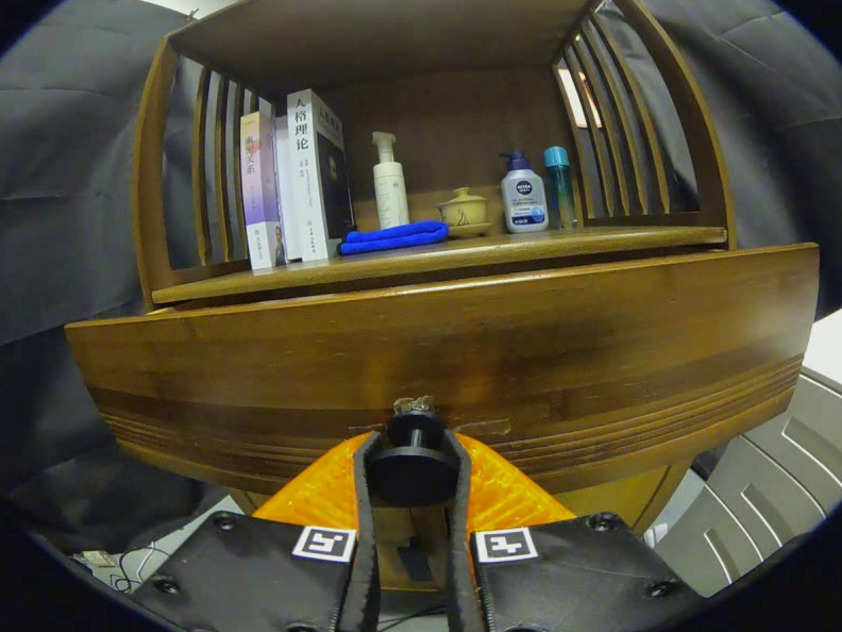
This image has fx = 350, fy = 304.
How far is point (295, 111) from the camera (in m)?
0.38
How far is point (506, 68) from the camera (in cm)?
49.7
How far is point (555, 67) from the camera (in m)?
0.46
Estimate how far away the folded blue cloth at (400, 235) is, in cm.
43.6
